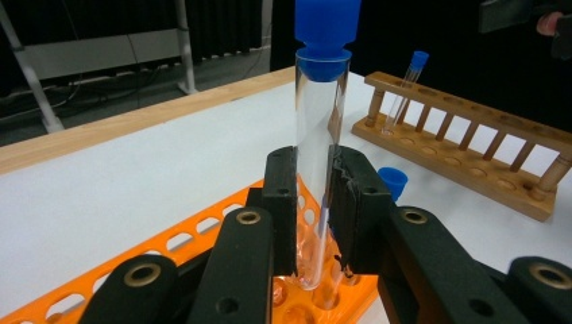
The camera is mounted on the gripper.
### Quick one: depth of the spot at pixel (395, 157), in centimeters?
38.5cm

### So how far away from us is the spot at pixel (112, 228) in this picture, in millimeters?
260mm

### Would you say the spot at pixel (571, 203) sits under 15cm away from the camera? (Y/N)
N

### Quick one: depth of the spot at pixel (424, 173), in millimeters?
360mm

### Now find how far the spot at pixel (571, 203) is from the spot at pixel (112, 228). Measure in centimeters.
49.2cm

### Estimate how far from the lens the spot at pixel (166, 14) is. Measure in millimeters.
1950mm

